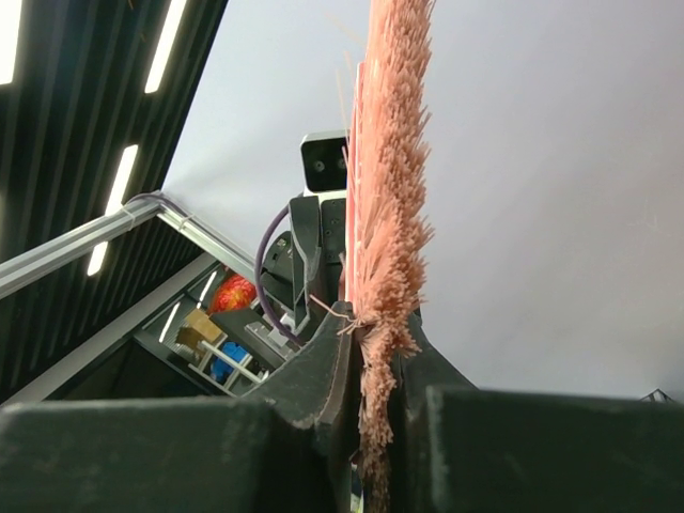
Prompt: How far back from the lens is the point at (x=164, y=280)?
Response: 3.89 meters.

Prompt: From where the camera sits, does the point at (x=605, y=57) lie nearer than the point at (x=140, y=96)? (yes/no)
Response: Yes.

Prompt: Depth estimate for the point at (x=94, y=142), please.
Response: 2.30 meters.

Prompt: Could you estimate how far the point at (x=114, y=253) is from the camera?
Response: 3.30 meters.

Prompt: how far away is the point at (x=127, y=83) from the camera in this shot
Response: 2.27 meters.

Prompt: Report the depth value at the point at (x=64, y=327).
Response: 3.33 meters.

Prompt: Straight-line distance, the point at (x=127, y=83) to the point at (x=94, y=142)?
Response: 0.33 meters.

